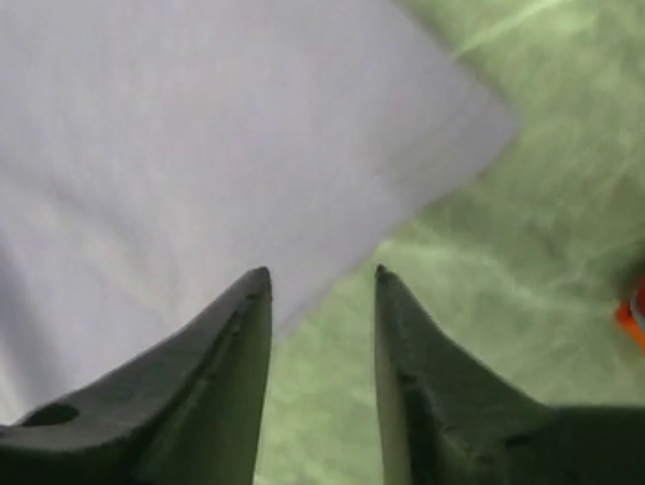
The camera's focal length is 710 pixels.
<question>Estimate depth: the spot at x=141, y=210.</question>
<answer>About 22.5 cm.</answer>
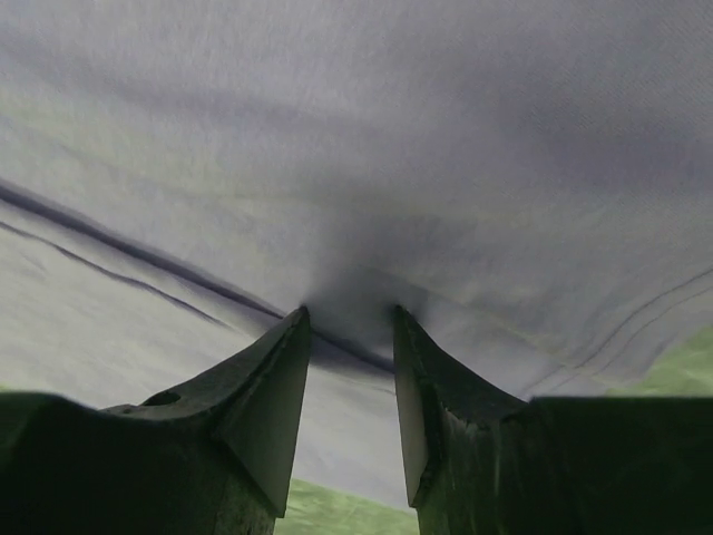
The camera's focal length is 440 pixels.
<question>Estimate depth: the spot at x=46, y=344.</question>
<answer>About 16.7 cm.</answer>
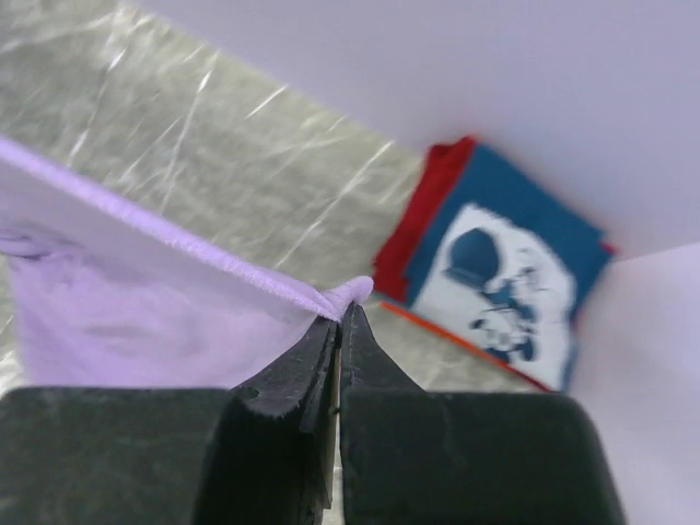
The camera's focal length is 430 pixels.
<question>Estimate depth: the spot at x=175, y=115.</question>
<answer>About 50.3 cm.</answer>
